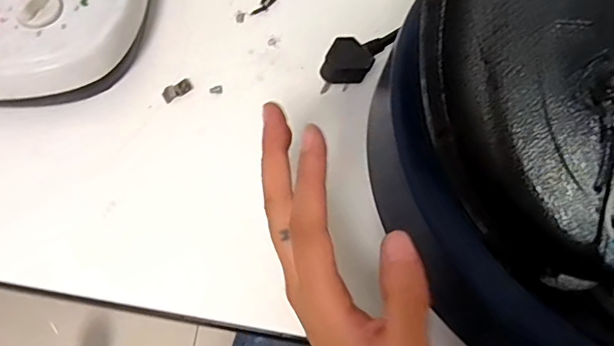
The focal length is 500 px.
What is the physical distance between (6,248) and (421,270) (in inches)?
10.34

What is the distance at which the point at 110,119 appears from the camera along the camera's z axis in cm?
35.0

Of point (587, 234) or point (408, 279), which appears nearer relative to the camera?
point (408, 279)

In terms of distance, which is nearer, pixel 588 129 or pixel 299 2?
pixel 588 129

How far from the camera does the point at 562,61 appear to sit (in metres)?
0.235

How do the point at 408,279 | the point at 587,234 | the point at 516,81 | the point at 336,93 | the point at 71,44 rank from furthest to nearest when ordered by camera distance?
the point at 336,93
the point at 71,44
the point at 587,234
the point at 516,81
the point at 408,279

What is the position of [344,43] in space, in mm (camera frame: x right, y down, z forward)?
(24, -89, 354)

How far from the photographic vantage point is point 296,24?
0.393 meters

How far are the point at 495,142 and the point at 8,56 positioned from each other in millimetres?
289

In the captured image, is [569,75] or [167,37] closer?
[569,75]

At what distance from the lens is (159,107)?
0.355 m

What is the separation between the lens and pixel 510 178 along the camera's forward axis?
0.788ft

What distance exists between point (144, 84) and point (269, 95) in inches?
3.62

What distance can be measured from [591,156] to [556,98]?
0.033 metres

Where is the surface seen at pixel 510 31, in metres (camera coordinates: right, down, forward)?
(0.085, -0.060, 0.226)

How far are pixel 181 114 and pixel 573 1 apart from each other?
23.9 centimetres

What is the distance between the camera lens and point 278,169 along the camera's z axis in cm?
23.7

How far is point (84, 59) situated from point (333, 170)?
18.1 centimetres

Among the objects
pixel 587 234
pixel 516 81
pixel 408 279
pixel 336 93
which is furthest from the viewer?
pixel 336 93

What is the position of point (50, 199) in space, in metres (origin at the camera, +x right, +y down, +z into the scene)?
(-0.176, 0.018, 0.328)

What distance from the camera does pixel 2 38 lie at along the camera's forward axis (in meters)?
0.310

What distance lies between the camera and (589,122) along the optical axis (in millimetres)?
243

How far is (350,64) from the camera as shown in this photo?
1.139 ft
